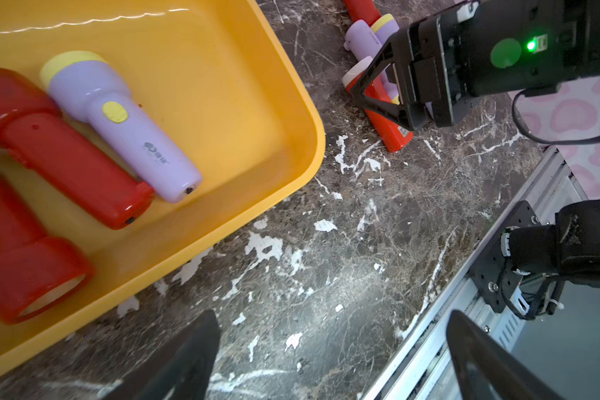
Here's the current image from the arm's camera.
**Question:** What would it take, sideways and vertically, for the arm to point at the red flashlights at pixel 73,160?
**Answer:** Left by 182 mm / up by 28 mm

**Question:** If the gripper moves 66 mm in the direction it points, is it still short of the red flashlights at pixel 73,160, or not? (yes/no)
**Answer:** Yes

